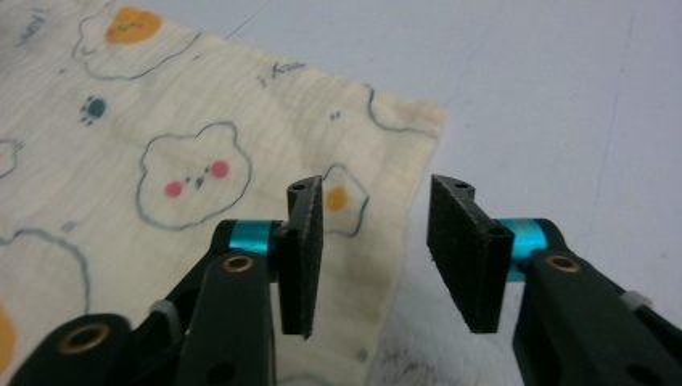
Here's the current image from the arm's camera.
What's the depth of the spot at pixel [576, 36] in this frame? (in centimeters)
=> 19.7 cm
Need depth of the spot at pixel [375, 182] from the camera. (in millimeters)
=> 148 mm
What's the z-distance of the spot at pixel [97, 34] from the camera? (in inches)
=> 8.4 in
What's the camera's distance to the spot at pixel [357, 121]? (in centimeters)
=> 16.7 cm
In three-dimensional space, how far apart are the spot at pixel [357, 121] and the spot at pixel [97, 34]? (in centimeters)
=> 17.6 cm
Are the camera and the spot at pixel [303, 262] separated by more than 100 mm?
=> no
